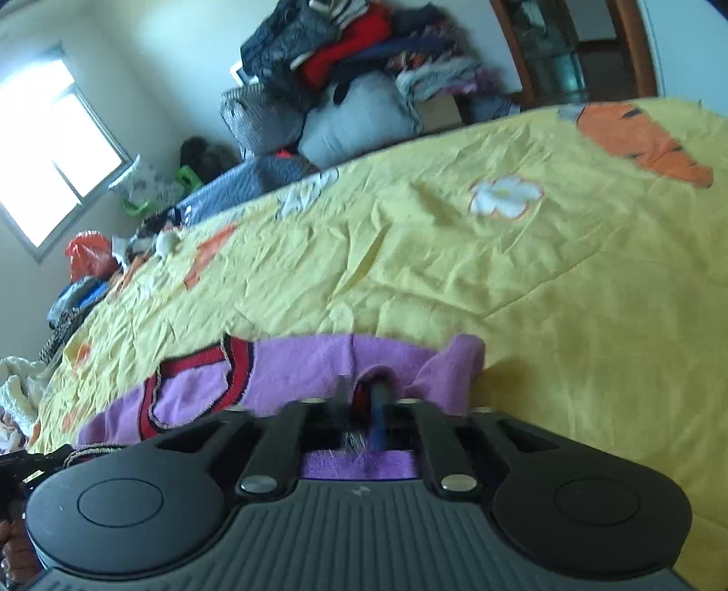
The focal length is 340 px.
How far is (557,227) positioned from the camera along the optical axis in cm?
20.0

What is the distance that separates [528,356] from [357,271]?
15.7 centimetres

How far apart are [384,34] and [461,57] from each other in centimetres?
40.3

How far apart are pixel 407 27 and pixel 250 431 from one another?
186.9 cm

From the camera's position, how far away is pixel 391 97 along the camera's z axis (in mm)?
1447

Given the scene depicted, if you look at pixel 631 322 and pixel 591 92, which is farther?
pixel 591 92

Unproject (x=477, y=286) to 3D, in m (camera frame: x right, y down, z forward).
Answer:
(0.073, -0.013, 0.204)

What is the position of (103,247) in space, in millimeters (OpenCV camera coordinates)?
(-1220, -281, 1273)

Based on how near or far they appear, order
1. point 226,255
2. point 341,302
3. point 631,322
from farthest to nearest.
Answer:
1. point 226,255
2. point 341,302
3. point 631,322

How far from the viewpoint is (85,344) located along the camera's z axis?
0.587m

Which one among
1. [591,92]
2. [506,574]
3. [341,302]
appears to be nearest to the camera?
[506,574]

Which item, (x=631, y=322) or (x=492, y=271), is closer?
(x=631, y=322)

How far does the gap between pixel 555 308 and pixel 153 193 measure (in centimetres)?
258.7

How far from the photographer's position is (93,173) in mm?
1821

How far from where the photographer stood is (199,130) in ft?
7.880

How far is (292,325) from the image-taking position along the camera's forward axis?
27.1cm

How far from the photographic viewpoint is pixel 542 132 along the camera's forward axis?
284 mm

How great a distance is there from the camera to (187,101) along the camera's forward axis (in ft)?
7.182

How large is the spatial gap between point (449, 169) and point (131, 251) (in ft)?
2.969

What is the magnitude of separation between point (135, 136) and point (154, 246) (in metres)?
2.182

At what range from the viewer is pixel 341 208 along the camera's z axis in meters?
0.370

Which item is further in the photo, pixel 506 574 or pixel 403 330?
pixel 403 330

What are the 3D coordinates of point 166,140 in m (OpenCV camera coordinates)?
(-1.657, -1.425, 2.331)
